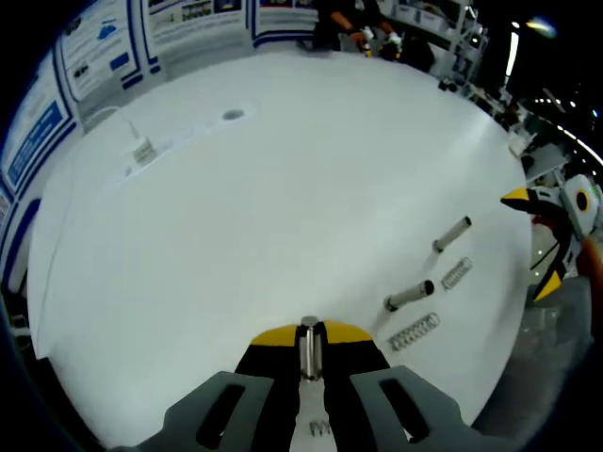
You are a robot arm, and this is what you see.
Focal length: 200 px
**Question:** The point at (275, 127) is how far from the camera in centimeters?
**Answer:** 28.1 cm

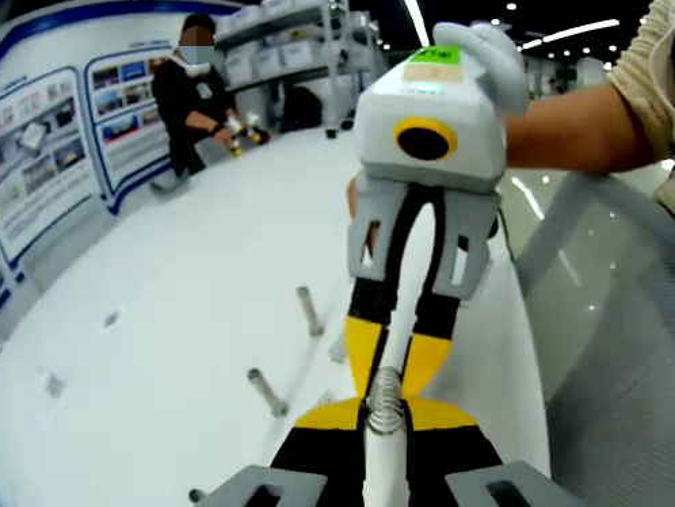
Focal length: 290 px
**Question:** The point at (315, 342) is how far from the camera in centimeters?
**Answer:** 28.0 cm

